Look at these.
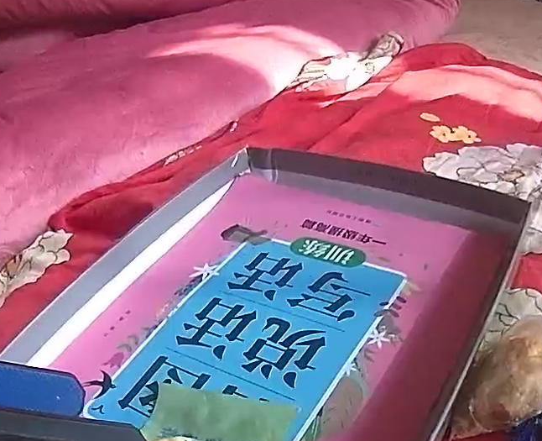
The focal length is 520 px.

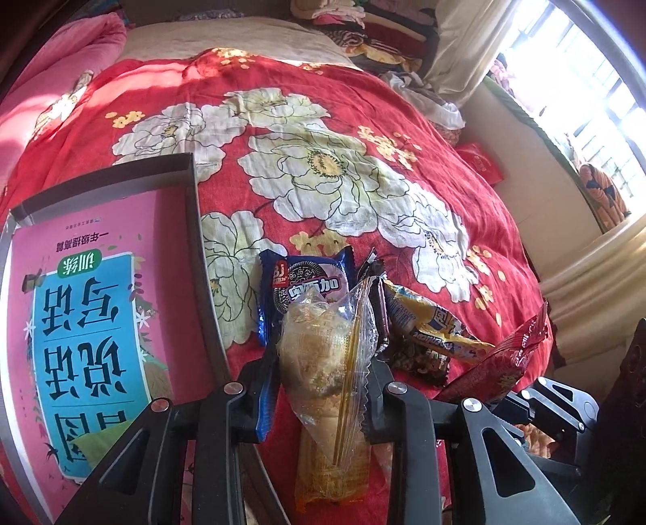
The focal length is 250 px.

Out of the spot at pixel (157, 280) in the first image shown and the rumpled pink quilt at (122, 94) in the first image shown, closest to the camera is the spot at pixel (157, 280) in the first image shown.
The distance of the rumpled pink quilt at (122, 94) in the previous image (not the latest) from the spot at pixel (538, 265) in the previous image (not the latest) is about 396 millimeters.
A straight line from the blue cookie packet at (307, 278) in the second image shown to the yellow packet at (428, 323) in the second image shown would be 90 millimeters long.
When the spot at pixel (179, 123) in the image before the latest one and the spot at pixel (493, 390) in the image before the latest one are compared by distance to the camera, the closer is the spot at pixel (493, 390) in the image before the latest one.
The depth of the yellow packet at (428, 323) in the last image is 160 millimeters.
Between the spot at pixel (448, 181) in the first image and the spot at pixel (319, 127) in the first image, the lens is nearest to the spot at pixel (448, 181) in the first image.
